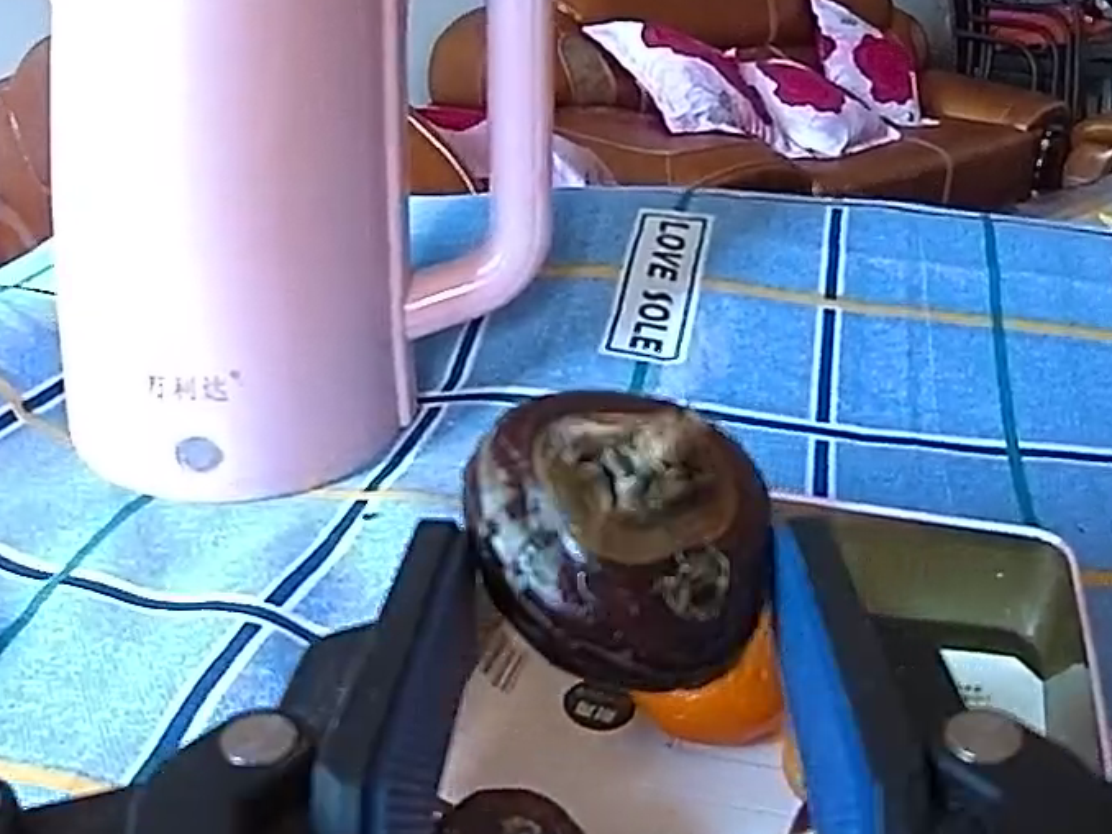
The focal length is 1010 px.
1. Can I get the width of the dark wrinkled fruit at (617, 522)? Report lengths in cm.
The width across the dark wrinkled fruit at (617, 522) works out to 3.5 cm.
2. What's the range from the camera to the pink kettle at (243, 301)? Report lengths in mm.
The z-distance from the camera to the pink kettle at (243, 301) is 315 mm.
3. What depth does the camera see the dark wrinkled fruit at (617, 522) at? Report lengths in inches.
From where the picture was taken, the dark wrinkled fruit at (617, 522) is about 4.4 in away.
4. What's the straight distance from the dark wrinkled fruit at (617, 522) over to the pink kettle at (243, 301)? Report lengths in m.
A straight line from the dark wrinkled fruit at (617, 522) to the pink kettle at (243, 301) would be 0.239 m long.
